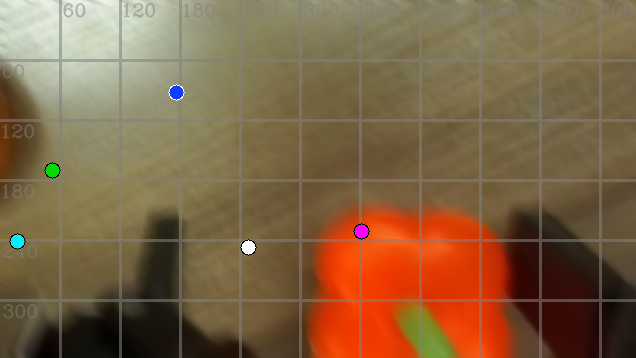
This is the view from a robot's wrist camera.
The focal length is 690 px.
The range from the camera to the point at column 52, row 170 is 21.7 cm.
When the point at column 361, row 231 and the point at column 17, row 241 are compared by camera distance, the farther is the point at column 17, row 241.
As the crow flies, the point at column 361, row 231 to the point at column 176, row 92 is 7.8 cm.
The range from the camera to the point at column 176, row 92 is 21.4 cm.
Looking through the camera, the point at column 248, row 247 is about 21.8 cm away.
